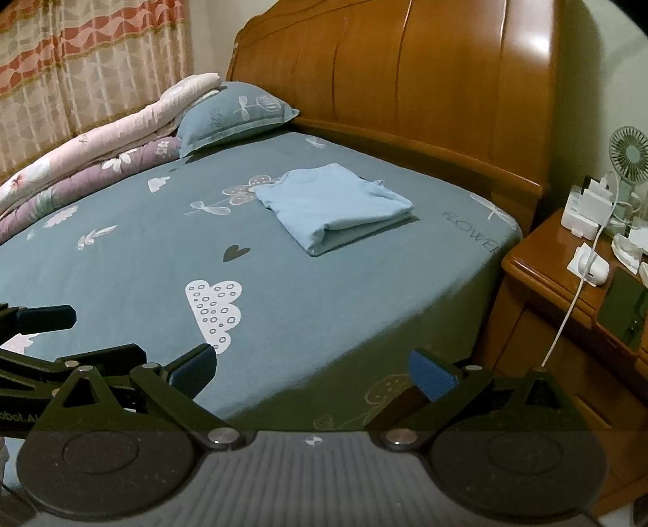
Question: Let me know the depth of the spot at column 553, row 127. (Unit: m)
Answer: ~0.326m.

Question: Of the spot at column 359, row 312 and the spot at column 470, row 200, which is a longer way from the camera?
Answer: The spot at column 470, row 200.

Question: Could you estimate how far the spot at column 278, row 196 is from the camera, in m?
Answer: ~0.516m.

Question: distance from the spot at column 536, row 186 to the spot at column 278, row 196, in m?
Answer: ~0.452m.

Question: distance camera the spot at column 536, row 186
(Unit: m)
Answer: ~0.386m.

Question: What's the z-distance of the spot at column 472, row 91 from the camera, in m?
Answer: ~0.430m.

